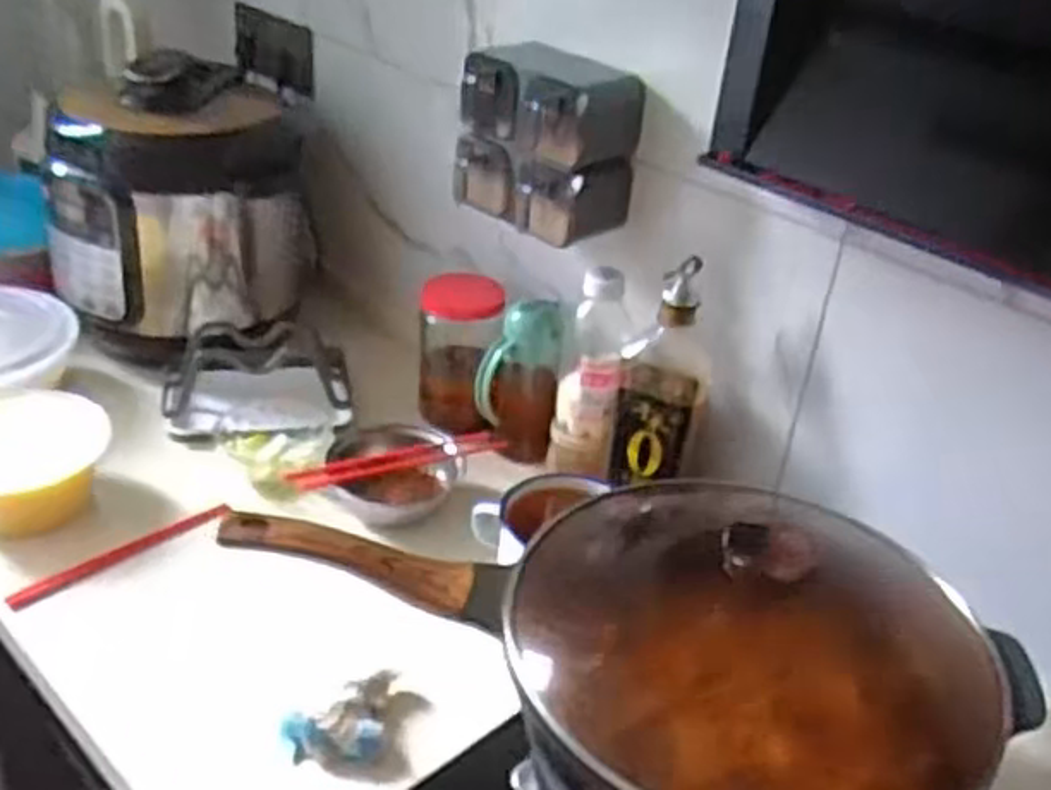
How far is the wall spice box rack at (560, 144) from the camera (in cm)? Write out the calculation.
Edges: (551, 46), (551, 246)
Physical span ≈ 20.1 cm
Apparent span = 246 - 46 = 200 px
Focal length ≈ 1070 px
Distance = focal length × physical span / apparent span = 1070 × 20.1 / 200 = 107.5 cm
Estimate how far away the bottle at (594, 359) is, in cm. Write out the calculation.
Edges: (610, 266), (573, 473)
Physical span ≈ 21.8 cm
Apparent span = √((610 - 573)² + (473 - 266)²) = 210 px
Distance = focal length × physical span / apparent span = 1070 × 21.8 / 210 = 111.1 cm
